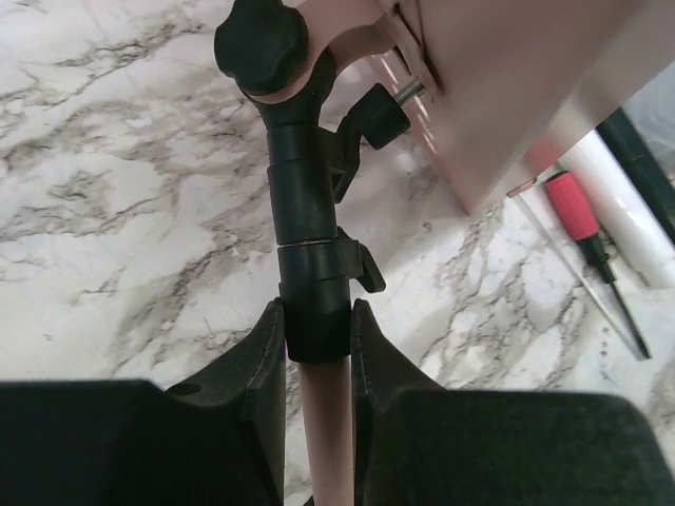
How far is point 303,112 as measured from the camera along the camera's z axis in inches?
5.26

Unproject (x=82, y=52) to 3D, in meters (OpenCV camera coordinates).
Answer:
(-0.171, -0.137, 0.271)

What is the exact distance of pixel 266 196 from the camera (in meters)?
0.279

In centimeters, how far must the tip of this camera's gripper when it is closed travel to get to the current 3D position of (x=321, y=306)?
1.4

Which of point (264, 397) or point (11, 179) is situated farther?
point (11, 179)

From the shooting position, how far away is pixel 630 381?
12.51 inches

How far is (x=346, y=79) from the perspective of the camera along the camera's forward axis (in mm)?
320

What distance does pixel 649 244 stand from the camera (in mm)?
324

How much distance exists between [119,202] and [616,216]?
0.364 metres

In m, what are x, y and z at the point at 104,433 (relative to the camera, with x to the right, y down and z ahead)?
(-0.021, 0.016, 0.037)

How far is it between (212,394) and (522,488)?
2.12 inches

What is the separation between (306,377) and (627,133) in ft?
1.134

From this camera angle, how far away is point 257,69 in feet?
0.409

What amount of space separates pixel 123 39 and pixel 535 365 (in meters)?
0.370

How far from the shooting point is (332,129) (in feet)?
1.002

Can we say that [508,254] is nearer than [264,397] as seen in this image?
No

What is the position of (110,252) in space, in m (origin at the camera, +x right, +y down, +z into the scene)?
(-0.137, -0.003, 0.244)

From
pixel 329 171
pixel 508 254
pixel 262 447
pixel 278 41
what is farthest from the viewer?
pixel 508 254

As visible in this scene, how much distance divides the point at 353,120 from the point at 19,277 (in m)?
0.205

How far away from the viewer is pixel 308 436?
0.146 meters

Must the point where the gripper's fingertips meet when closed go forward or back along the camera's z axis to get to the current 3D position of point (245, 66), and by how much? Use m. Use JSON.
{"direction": "back", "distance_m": 0.023}

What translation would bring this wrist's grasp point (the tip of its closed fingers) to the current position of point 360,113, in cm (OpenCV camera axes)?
(1.5, -7.8, 2.1)

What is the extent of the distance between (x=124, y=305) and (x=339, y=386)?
16.0 centimetres

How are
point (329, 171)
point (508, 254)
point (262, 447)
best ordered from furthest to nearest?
point (508, 254), point (329, 171), point (262, 447)

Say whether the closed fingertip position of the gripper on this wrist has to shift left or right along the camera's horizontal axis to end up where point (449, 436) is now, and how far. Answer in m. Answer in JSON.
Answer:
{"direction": "right", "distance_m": 0.016}

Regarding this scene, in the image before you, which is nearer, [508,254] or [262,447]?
[262,447]

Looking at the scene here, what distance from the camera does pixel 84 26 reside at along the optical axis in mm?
276
